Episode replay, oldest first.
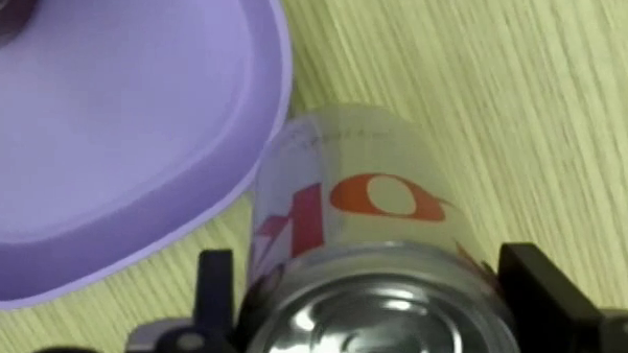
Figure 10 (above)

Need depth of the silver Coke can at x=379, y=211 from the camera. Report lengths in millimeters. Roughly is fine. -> 163 millimetres
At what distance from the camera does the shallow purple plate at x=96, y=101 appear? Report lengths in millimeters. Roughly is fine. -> 278 millimetres
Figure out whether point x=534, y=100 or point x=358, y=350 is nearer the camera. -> point x=358, y=350
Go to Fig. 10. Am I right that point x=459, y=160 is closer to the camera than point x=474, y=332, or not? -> nope
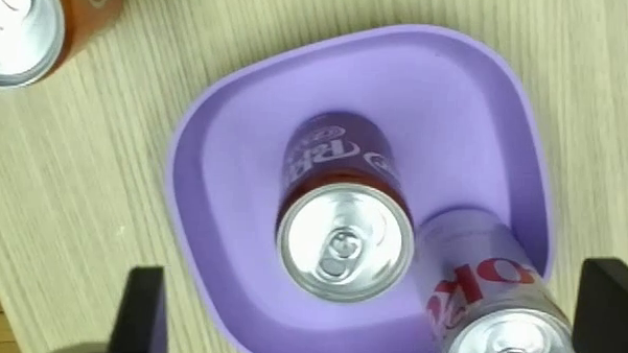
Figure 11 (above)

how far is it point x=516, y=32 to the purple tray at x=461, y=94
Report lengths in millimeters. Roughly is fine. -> 38 millimetres
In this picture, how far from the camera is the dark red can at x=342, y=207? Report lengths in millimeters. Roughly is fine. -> 304 millimetres
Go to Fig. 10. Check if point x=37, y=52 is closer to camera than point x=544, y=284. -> nope
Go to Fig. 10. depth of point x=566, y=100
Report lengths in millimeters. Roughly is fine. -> 282 millimetres
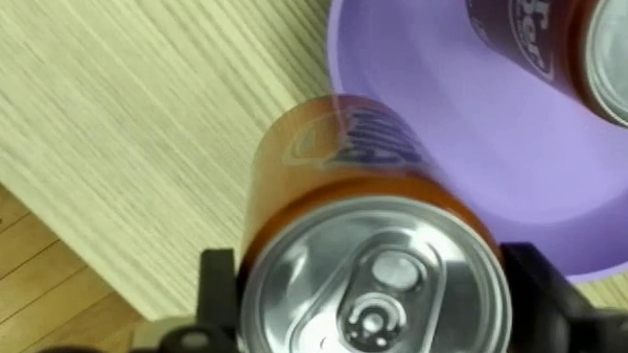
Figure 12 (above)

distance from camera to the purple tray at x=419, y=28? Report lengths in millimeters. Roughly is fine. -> 311 millimetres
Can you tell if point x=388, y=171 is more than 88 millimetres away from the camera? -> yep
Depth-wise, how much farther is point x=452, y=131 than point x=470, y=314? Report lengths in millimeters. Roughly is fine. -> 170 millimetres
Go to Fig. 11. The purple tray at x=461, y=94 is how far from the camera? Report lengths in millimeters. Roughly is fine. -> 396 millimetres
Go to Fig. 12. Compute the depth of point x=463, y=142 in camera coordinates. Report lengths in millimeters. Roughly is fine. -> 330 millimetres
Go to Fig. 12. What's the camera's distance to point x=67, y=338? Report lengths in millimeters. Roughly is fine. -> 1167 millimetres
